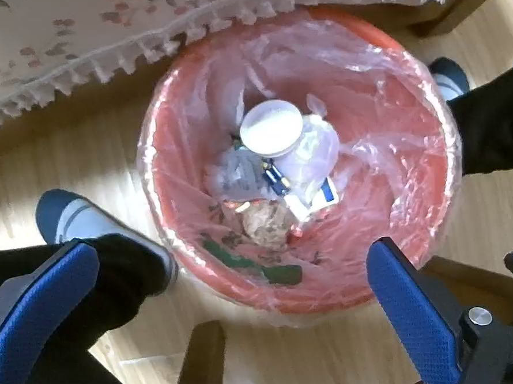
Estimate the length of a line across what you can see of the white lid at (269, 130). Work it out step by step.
Physical size ≈ 8.7 cm
Edge pixels: (257, 154), (286, 101)
Size in the image = √((286 - 257)² + (154 - 101)²) = 60 px
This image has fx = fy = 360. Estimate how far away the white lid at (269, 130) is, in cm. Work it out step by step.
Depth = focal length × physical size / size in the image = 360 × 8.7 / 60 = 52.2 cm
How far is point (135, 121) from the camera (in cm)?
61.1
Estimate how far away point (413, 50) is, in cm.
60.8
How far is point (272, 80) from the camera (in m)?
0.457
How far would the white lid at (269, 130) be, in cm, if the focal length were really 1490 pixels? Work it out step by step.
Depth = focal length × physical size / size in the image = 1490 × 8.7 / 60 = 216.0 cm
